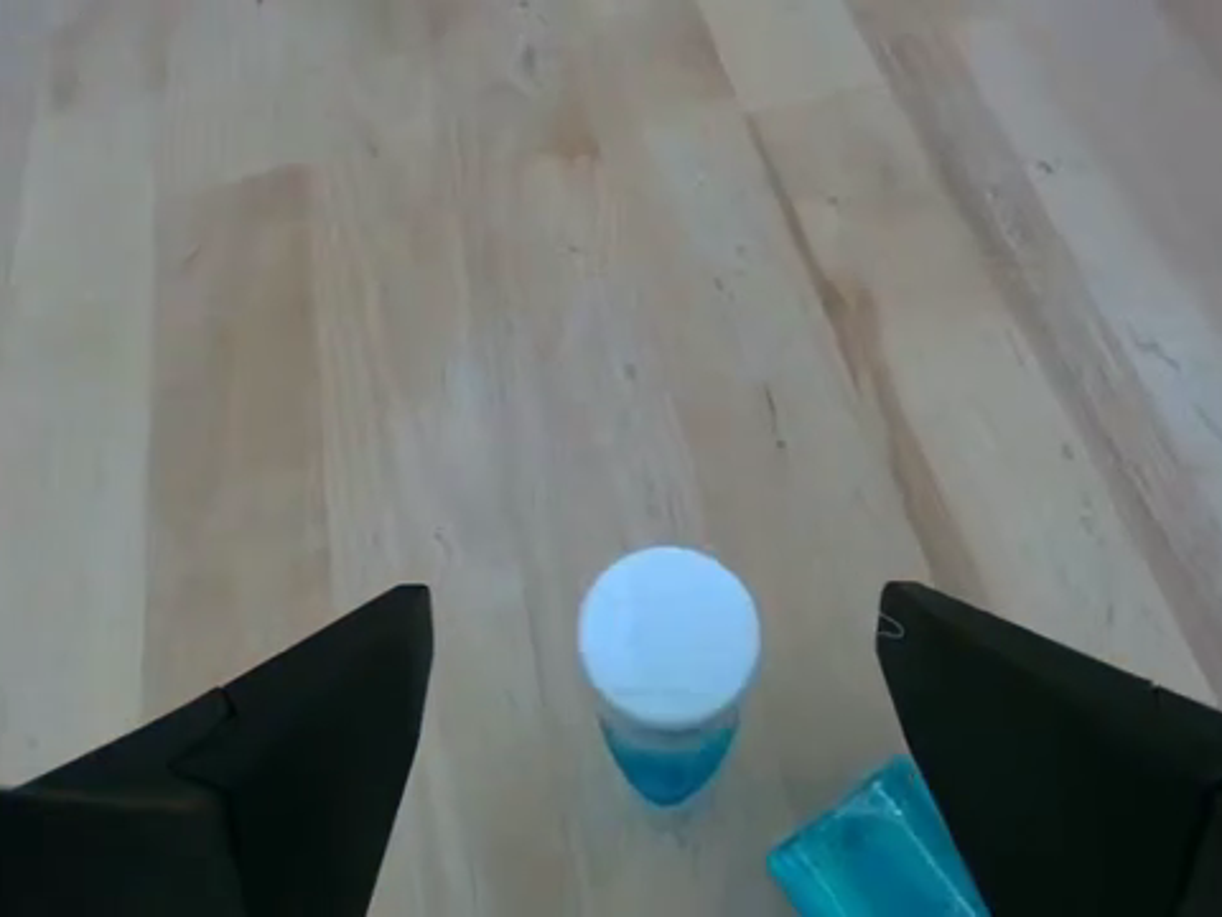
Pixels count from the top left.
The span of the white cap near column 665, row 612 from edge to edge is 2.2 cm.
